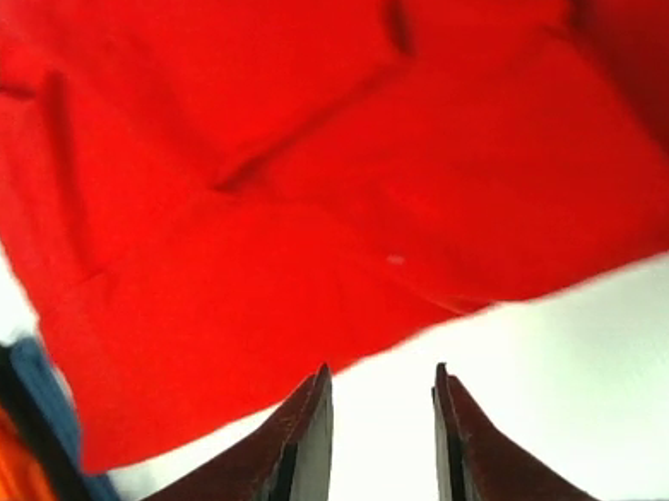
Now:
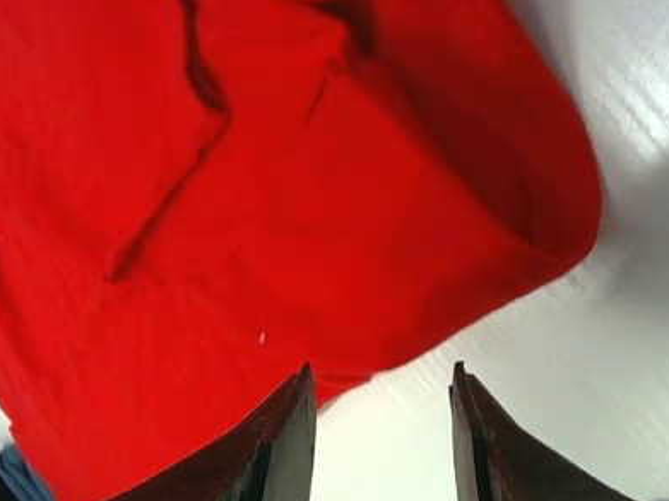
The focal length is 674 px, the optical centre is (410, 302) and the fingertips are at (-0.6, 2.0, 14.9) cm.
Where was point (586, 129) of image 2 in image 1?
out of view
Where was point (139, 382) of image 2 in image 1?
[215, 291]
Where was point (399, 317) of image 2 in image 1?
[557, 255]
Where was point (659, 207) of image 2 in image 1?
out of view
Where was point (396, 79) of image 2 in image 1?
[600, 53]
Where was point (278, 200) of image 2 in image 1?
[447, 139]
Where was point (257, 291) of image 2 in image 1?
[396, 218]
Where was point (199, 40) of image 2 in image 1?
out of view
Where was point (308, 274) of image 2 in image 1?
[464, 209]
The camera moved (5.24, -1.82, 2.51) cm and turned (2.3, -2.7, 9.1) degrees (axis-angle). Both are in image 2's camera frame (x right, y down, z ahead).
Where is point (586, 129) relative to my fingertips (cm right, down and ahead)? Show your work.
Match in image 1: out of view, so can't triangulate
Depth by eye ≈ 14.4 cm
Right of the camera = (x - centre x) * depth / focal length = (586 - 410) * 14.4 / 674 = 3.8 cm
Down from the camera = (y - centre y) * depth / focal length = (129 - 302) * 14.4 / 674 = -3.7 cm
Offset = (right, down, depth) - fingertips = (3.8, -3.7, 14.4) - (-0.6, 2.0, 14.9) = (4.4, -5.7, -0.5) cm
Would closing now pinch that exact spot? no
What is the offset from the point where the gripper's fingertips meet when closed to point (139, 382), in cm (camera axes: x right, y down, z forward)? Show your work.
Match in image 1: (215, 291)
Lens distortion: small
Without the rotation = (215, 291) rotated by (-2.3, 2.7, -9.1) degrees = (252, 346)
Disparity in x = 252 - 139 = 113 px
Pixels from centre = 252 - 410 = -158 px
Depth = (focal length * move right - pixels from centre * move ahead) / disparity = (674 * 5.24 - (-158) * 2.51) / 113 = (3531.76 - (-396.58)) / 113 = 3928.34 / 113 = 34.8 cm
Right of the camera = (x - centre x) * depth / focal length = (139 - 410) * 34.8 / 674 = -14.0 cm
Down from the camera = (y - centre y) * depth / focal length = (382 - 302) * 34.8 / 674 = 4.1 cm
Offset = (right, down, depth) - fingertips = (-14.0, 4.1, 34.8) - (-0.6, 2.0, 14.9) = (-13.4, 2.1, 19.9) cm
Would closing now pinch that exact spot? no
